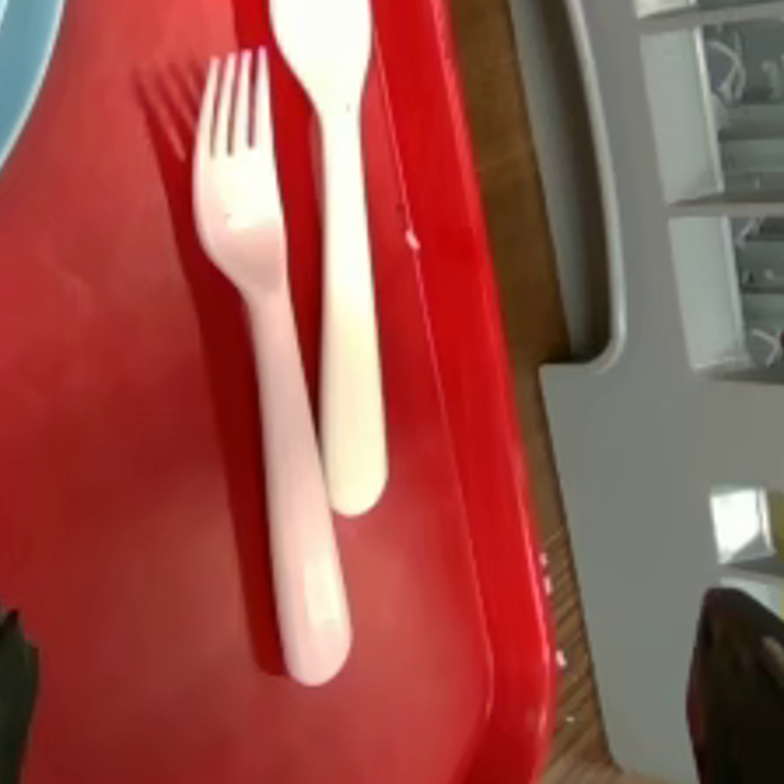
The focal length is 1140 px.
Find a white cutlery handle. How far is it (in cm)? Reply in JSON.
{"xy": [302, 537], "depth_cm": 27.9}
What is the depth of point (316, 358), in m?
0.29
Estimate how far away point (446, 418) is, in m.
0.33
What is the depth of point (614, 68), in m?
0.32
